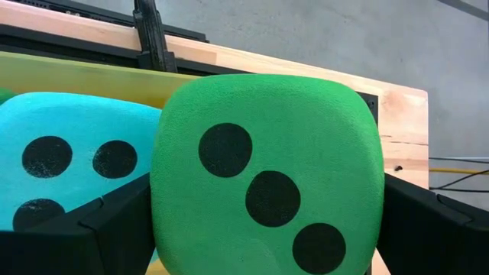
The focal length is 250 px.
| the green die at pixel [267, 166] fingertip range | 33 millimeters |
